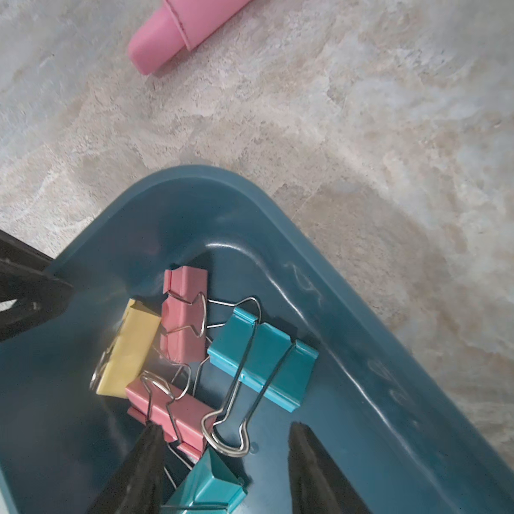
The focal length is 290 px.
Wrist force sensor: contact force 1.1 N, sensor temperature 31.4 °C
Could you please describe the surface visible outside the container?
It is a mottled grey and beige surface that looks like stone.
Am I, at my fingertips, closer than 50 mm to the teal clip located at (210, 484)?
No
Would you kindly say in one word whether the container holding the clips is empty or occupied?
Occupied
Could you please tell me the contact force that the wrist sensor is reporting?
1.1 N
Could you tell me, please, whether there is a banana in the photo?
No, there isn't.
